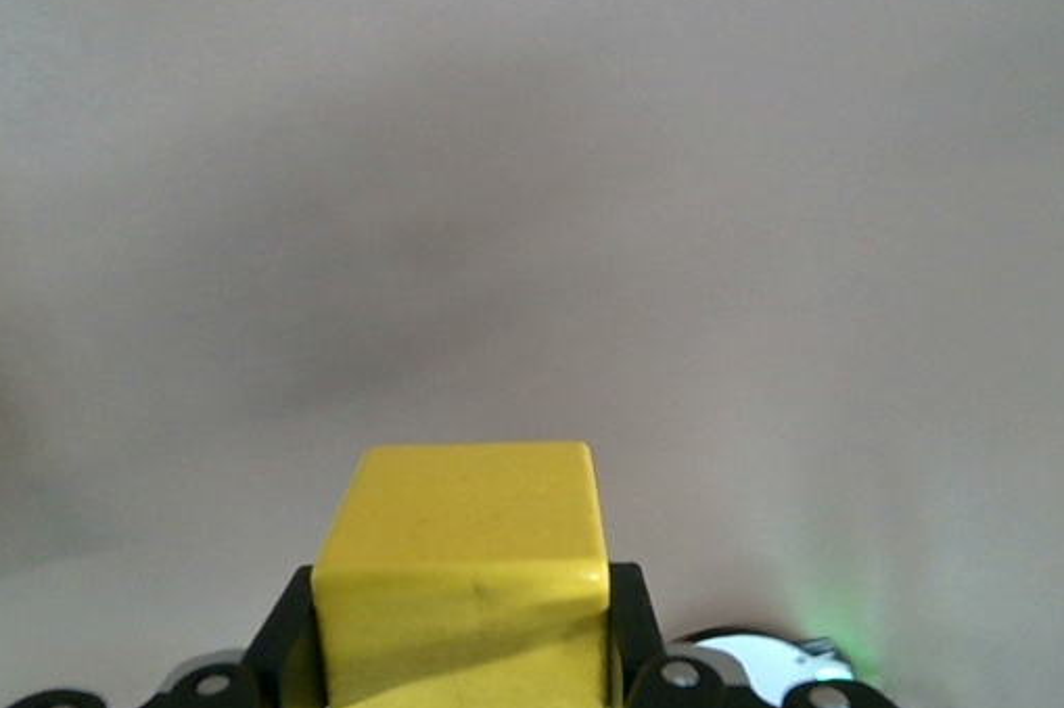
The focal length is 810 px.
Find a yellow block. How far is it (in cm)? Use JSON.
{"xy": [463, 567], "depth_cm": 13.3}
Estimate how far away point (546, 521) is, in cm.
14.6
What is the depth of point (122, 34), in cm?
42.0
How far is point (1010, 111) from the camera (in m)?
0.435
